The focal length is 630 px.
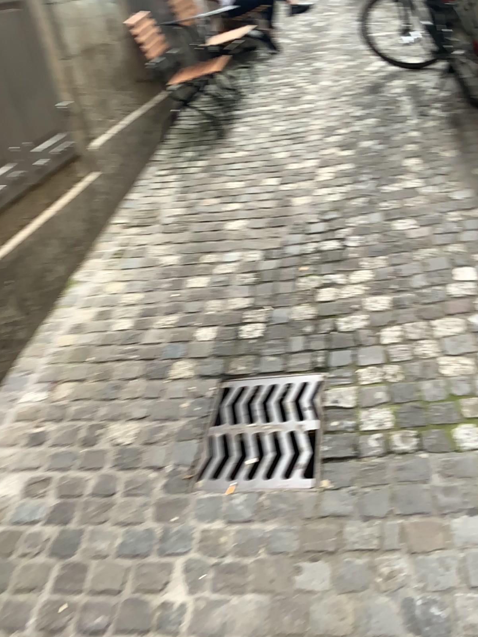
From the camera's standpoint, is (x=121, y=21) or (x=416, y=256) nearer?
(x=416, y=256)

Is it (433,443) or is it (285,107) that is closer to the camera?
(433,443)

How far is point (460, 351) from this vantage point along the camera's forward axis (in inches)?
83.2

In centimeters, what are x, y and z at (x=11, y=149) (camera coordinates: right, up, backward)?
(-98, 73, -269)

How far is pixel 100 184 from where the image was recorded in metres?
3.52

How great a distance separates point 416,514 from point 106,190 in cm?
260

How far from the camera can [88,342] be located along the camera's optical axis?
8.78 ft

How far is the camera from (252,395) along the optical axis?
7.32 ft

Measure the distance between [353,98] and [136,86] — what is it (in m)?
1.62

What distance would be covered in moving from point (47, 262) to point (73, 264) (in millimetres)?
264

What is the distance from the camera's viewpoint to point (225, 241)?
10.6 feet

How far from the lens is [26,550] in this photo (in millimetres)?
1823

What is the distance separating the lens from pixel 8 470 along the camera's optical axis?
6.92 ft

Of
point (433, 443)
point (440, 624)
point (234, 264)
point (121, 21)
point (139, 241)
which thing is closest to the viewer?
point (440, 624)

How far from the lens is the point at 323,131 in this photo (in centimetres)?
428

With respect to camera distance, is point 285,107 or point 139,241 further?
point 285,107

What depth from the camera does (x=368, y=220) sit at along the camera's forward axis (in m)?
3.07

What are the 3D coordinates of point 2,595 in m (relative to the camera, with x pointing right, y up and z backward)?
(-0.64, -0.75, -1.72)

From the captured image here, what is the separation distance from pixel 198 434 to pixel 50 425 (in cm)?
57

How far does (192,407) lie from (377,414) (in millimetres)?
640

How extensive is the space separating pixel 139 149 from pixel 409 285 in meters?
2.44

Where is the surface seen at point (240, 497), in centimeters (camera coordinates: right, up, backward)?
(0, -52, -185)

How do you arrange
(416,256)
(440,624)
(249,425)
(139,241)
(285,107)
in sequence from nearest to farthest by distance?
1. (440,624)
2. (249,425)
3. (416,256)
4. (139,241)
5. (285,107)
